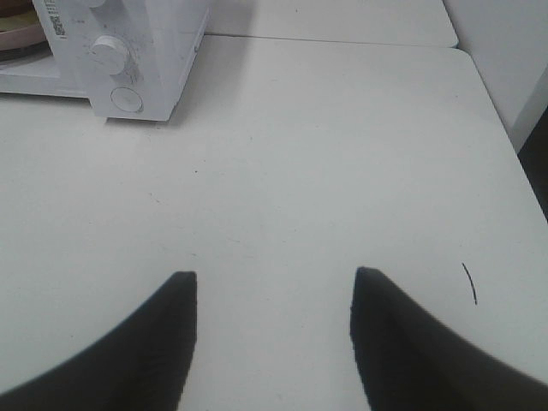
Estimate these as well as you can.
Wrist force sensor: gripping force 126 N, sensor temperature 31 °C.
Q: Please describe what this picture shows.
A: The picture shows a mostly bare white surface with part of a white appliance with round controls at the upper left, a short dark mark at the right, and two blurred dark gripper fingers at the bottom.
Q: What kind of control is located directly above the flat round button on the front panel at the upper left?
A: Knob
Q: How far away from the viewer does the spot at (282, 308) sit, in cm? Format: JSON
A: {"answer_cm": 38.8}
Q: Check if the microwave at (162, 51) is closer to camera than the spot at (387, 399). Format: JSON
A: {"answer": false}
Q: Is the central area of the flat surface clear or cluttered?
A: Clear
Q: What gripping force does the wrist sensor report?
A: 126 N
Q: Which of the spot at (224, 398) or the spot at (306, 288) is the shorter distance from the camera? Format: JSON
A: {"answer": "spot at (224, 398)"}
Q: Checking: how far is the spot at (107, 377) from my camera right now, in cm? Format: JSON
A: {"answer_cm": 6.8}
